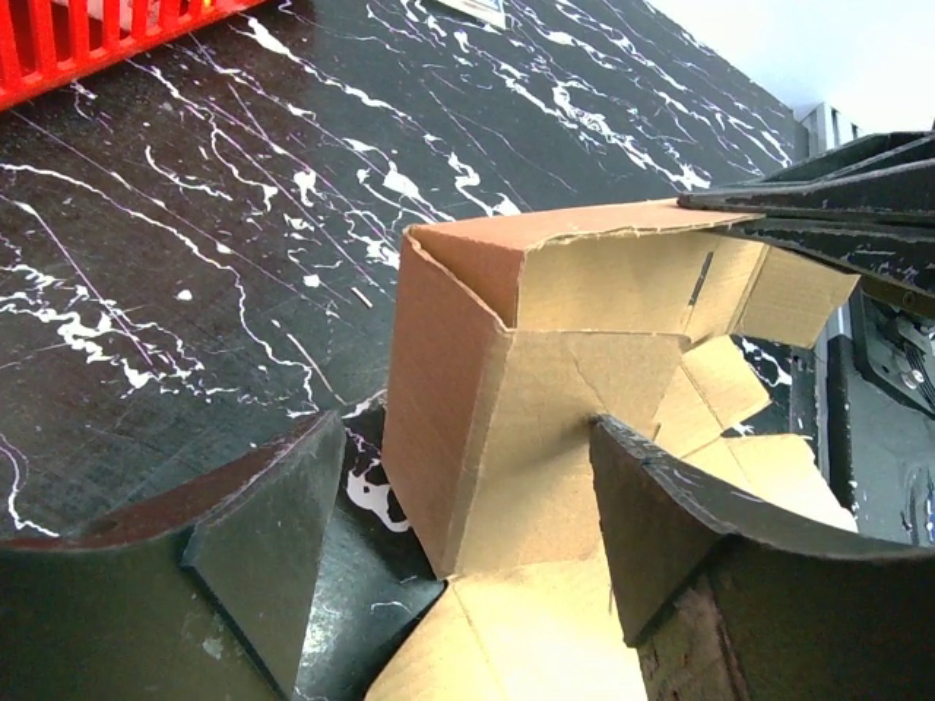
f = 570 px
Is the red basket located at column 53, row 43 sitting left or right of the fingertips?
left
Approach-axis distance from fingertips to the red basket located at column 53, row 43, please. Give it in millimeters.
137
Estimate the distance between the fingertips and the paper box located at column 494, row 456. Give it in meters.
0.011
